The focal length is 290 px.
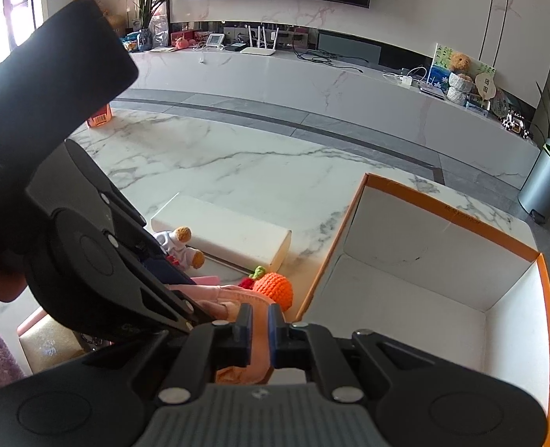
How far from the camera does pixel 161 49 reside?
1.672 metres

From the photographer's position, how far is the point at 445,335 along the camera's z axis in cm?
26.0

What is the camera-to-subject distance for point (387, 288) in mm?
301

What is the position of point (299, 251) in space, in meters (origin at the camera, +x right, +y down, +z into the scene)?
(0.027, 0.032, 0.335)

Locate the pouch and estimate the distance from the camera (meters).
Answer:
(227, 297), 0.198 meters

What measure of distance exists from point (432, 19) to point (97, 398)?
6.089ft

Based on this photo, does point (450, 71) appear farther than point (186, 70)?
No

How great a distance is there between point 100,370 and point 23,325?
0.250 meters

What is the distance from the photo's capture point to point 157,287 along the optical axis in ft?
0.426

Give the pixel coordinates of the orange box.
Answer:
[345, 243]

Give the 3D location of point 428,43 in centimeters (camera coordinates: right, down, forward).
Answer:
(86.8, -102.8, 126.8)

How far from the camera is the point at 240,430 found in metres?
0.043

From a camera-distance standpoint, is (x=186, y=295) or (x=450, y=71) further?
(x=450, y=71)

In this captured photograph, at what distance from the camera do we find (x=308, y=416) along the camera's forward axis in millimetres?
48

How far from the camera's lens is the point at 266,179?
0.431 meters

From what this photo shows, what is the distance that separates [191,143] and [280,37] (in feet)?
4.841

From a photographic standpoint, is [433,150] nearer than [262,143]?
No

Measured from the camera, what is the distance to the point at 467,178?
1.294m

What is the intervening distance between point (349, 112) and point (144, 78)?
1.470 m

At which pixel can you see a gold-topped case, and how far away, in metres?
(50,341), 0.181 metres
